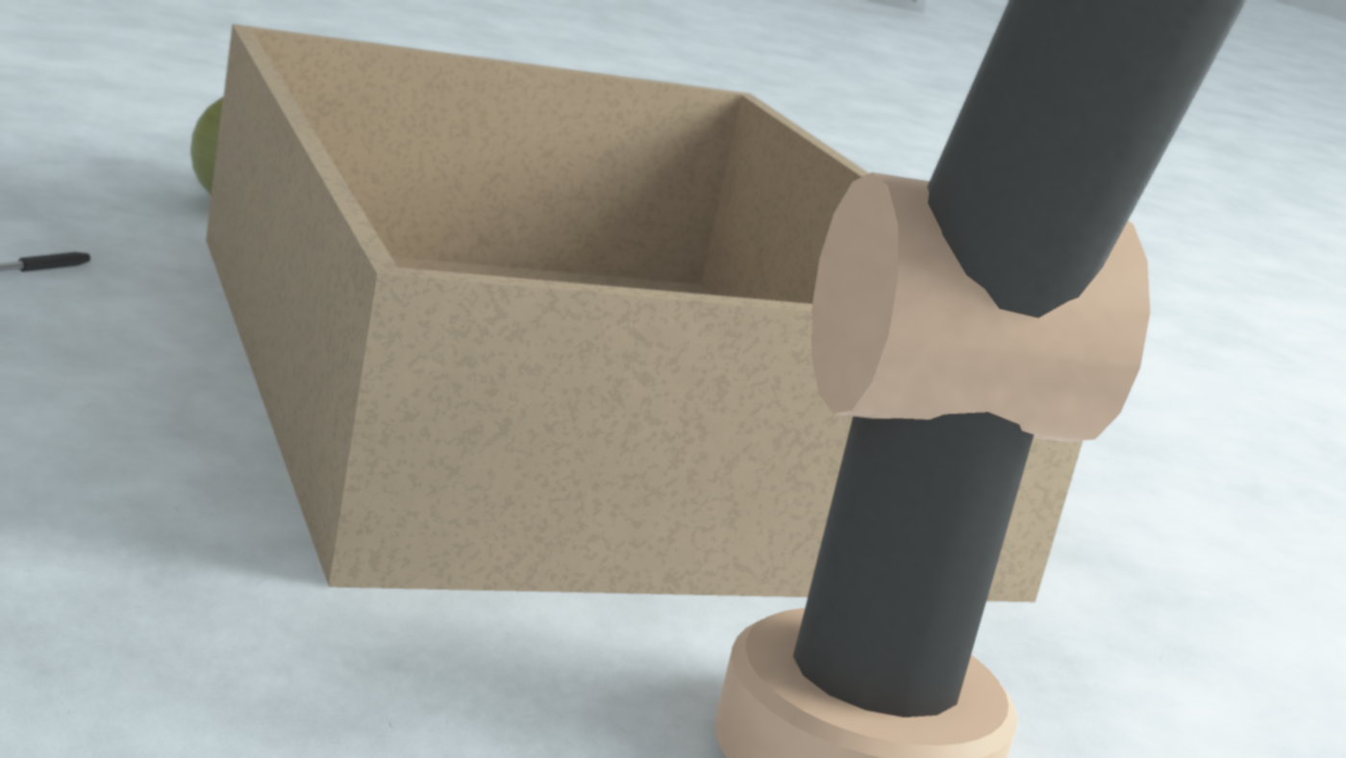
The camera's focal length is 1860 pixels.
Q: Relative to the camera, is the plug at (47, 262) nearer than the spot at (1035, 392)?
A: Nope.
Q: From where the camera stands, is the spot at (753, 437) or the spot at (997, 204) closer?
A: The spot at (997, 204).
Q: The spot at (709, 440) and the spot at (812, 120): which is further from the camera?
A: The spot at (812, 120).
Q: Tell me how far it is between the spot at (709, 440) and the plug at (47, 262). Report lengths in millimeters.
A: ~398 mm.
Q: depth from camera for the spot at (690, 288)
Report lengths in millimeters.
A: ~1108 mm.
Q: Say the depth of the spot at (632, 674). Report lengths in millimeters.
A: ~656 mm.
